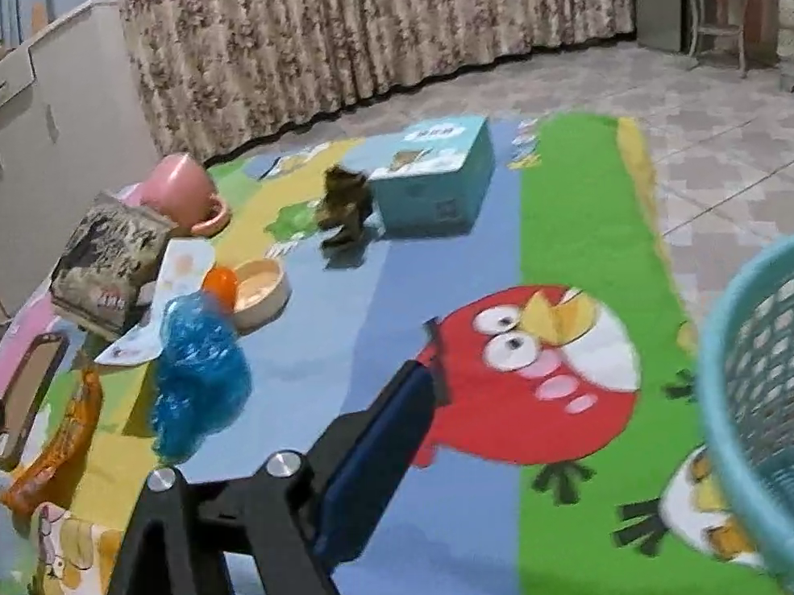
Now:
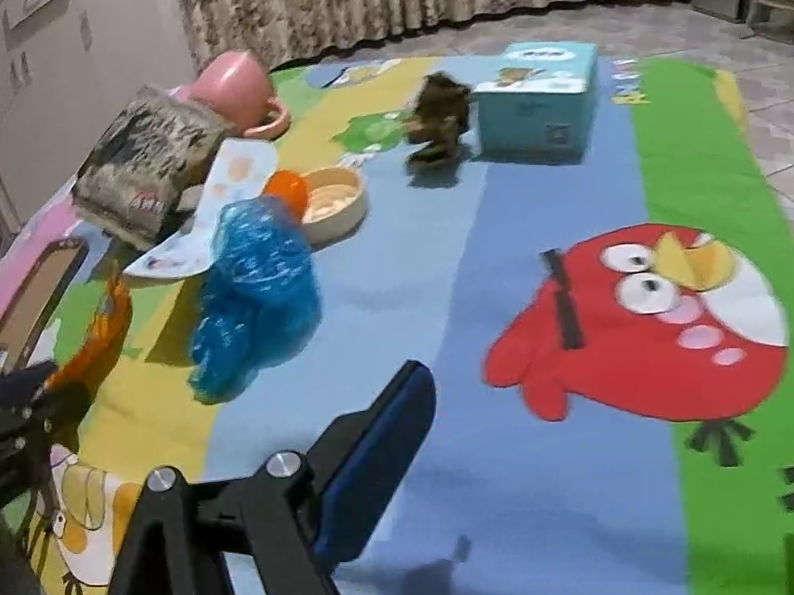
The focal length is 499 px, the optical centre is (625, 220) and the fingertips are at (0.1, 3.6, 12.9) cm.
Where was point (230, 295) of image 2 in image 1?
[176, 377]
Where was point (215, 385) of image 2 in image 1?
[171, 451]
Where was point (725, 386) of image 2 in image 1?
[574, 431]
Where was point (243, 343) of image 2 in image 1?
[190, 415]
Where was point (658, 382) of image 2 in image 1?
[513, 430]
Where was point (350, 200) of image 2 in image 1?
[273, 287]
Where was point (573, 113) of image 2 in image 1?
[457, 188]
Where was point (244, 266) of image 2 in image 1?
[183, 352]
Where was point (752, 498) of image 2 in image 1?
[585, 534]
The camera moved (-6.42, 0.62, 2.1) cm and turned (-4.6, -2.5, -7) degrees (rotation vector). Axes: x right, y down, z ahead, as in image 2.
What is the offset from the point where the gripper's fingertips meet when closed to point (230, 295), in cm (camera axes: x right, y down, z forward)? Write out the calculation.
Match in image 1: (176, 377)
Lens distortion: too large to triangulate
Depth ≈ 16.9 cm
Right of the camera ≈ -17.7 cm
Down from the camera ≈ 3.4 cm
Offset = (right, down, depth) - fingertips = (-17.7, 3.4, 16.9) - (0.1, 3.6, 12.9) = (-17.8, -0.2, 4.0) cm
Between the fingers? no
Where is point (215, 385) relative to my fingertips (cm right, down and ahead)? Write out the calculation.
Match in image 1: (171, 451)
Lens distortion: too large to triangulate
Depth ≈ 15.1 cm
Right of the camera ≈ -17.7 cm
Down from the camera ≈ 7.1 cm
Offset = (right, down, depth) - fingertips = (-17.7, 7.1, 15.1) - (0.1, 3.6, 12.9) = (-17.8, 3.5, 2.2) cm
Between the fingers? no
